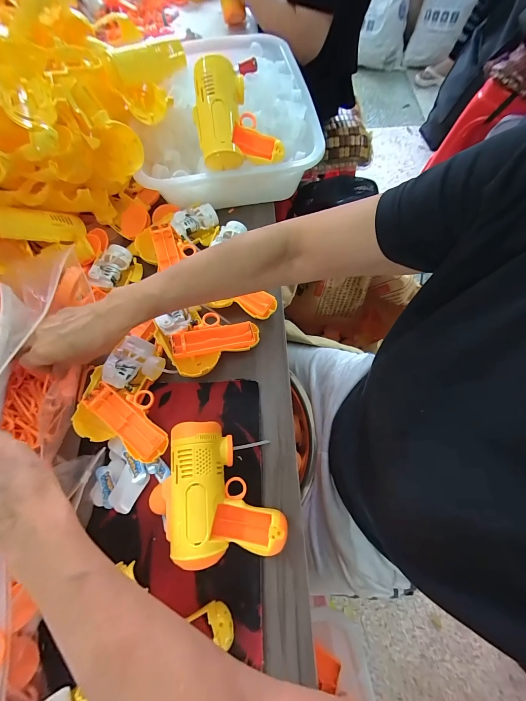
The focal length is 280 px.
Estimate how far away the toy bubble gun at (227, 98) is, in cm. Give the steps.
Edge pixels: (217, 53), (217, 171)
Real span: about 17.2 cm
Span in the image = 171 - 53 = 118 px
Distance = focal length * real span / span in the image = 280 * 17.2 / 118 = 40.8 cm
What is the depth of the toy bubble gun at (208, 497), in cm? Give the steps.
Edge pixels: (204, 422), (204, 569)
Real span: about 16.5 cm
Span in the image = 569 - 422 = 147 px
Distance = focal length * real span / span in the image = 280 * 16.5 / 147 = 31.4 cm
